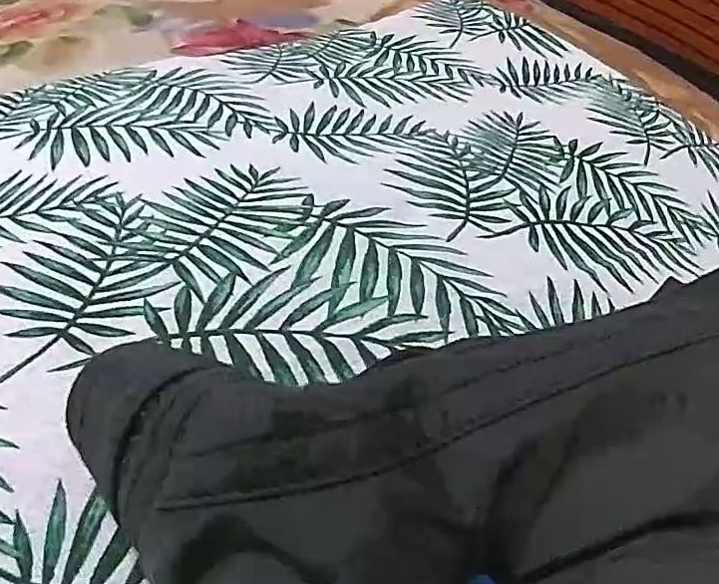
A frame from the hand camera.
Input: For the log: distance between point column 167, row 174 and point column 511, row 122? I need it in inches. Roughly is fine. Write numbers in words.
Output: ten inches
Input: Find which of point column 511, row 122 and point column 130, row 287 lies farther from the camera.
Output: point column 511, row 122
Input: Between point column 10, row 15 and point column 146, row 538, what's the distance? I need it in inches. Roughly is fine. Write numbers in words.
Output: twenty-six inches
Input: Tell me the distance from the camera to point column 189, row 135. I need it in inches. Roughly is fine. Write numbers in words.
Output: thirteen inches
